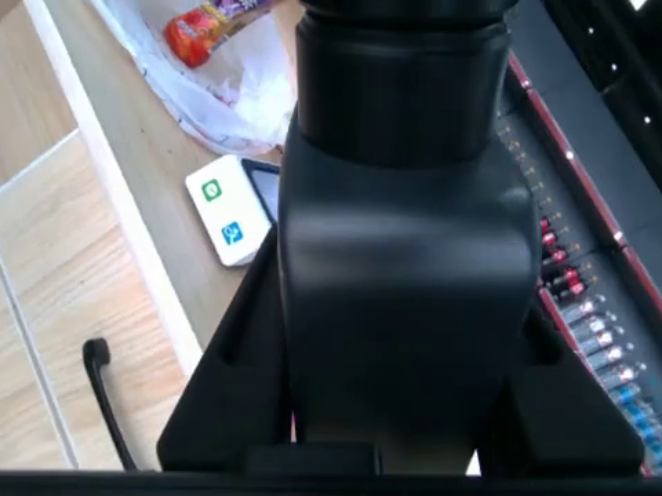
Query: Checking: how far is pixel (469, 283) from my camera right now?
Result: Around 2.4 inches.
Query: Which has the lower depth value, pixel (203, 53) or pixel (424, 22)?
Result: Pixel (424, 22) is the nearer one.
Query: Given pixel (69, 36) and pixel (519, 426), return the one farther from the camera.
Result: The more distant is pixel (69, 36).
Query: Distance of pixel (527, 240) from the lens?
Result: That's 2.4 inches.
Query: Guess how far pixel (306, 228) is from the lens.
Result: 2.4 inches or so.
